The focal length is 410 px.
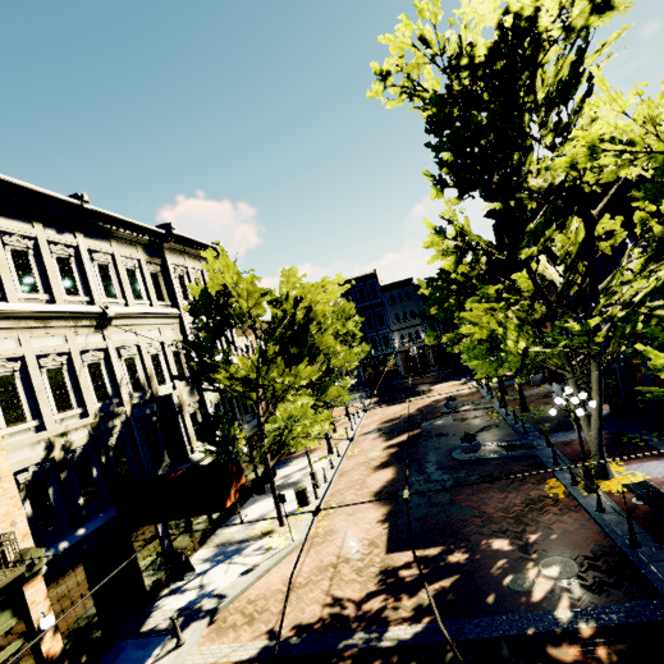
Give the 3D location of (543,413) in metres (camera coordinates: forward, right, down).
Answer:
(23.29, 12.21, 4.78)

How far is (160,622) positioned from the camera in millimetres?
12295

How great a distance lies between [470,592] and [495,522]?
11.9 feet

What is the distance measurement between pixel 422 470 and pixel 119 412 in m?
13.7

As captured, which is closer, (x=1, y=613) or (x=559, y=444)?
(x=1, y=613)

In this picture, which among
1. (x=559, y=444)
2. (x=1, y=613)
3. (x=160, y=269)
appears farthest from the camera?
(x=160, y=269)

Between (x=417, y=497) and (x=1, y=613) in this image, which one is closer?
(x=1, y=613)

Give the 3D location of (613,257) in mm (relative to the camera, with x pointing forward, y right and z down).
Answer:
(23649, 16138, -4186)

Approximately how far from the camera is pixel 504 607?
31.3ft

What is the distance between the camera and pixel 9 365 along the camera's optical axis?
1130 cm

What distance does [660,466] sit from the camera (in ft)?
46.1

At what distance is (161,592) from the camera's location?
14041 mm

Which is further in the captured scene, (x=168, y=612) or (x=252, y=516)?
(x=252, y=516)

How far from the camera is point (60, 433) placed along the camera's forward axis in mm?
12135

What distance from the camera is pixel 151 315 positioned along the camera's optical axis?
17727mm

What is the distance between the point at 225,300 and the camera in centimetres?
1588

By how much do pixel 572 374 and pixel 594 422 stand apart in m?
1.82

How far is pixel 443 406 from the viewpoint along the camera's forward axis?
3189 cm

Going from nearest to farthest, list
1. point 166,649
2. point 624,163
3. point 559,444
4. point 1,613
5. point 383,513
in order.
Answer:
1. point 624,163
2. point 1,613
3. point 166,649
4. point 383,513
5. point 559,444

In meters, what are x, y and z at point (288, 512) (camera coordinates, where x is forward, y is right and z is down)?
(18.26, -1.98, 8.29)

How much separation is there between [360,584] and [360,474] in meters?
9.52

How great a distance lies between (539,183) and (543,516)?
1123 centimetres

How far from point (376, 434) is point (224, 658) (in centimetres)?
1937
